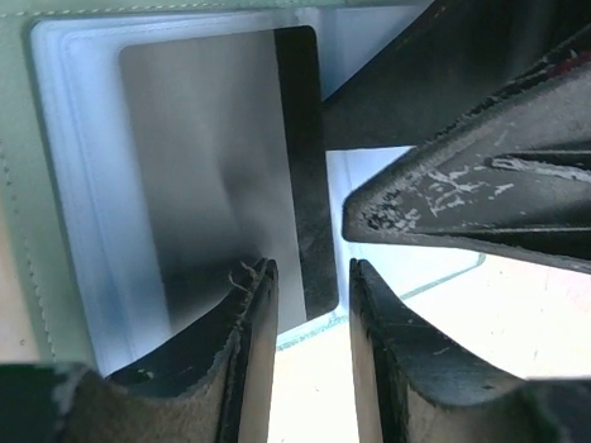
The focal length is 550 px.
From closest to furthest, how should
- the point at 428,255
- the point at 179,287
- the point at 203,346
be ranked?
the point at 203,346 < the point at 179,287 < the point at 428,255

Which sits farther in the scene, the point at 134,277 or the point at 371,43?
the point at 371,43

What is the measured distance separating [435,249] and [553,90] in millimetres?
112

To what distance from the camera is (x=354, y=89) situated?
152 mm

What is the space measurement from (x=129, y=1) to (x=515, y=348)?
8.58 inches

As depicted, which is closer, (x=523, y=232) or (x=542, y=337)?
(x=523, y=232)

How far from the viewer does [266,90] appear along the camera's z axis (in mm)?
151

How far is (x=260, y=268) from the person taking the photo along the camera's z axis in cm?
13.8

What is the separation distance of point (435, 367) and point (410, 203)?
47 millimetres

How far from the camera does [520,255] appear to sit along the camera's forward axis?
12.6cm

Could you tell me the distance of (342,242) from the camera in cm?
17.7

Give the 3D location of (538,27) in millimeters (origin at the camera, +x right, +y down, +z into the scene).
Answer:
(66, -53, 145)

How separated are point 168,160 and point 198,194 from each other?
0.012 meters

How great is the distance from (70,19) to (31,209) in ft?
0.142

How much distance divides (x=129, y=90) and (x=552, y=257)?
0.107m

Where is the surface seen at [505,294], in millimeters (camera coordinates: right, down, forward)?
(92, 32, 238)

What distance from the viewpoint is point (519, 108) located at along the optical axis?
104 millimetres

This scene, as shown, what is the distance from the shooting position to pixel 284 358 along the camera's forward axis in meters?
0.172

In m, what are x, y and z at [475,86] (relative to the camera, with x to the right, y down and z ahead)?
(0.052, -0.039, 0.155)

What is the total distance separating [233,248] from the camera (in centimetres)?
15.3

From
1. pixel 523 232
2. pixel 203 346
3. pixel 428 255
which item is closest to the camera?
pixel 203 346

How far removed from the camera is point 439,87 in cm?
15.4

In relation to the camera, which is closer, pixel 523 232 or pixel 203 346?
pixel 203 346
